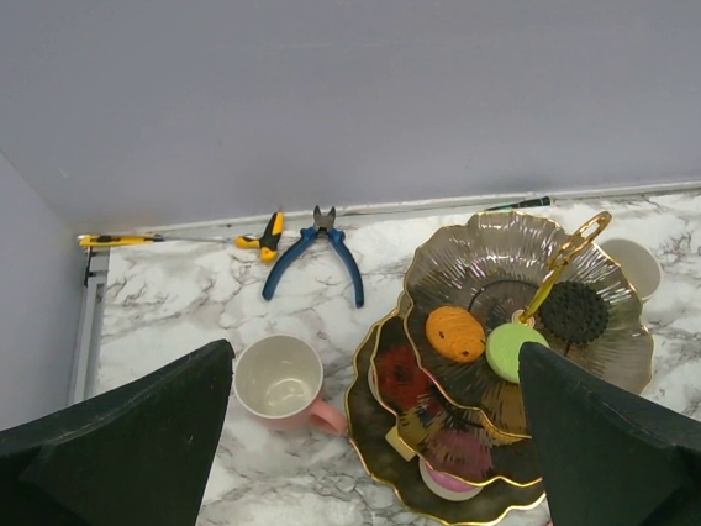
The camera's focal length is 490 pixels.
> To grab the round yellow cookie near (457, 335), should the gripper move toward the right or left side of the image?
Right
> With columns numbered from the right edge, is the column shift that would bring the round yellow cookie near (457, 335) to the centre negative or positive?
Positive
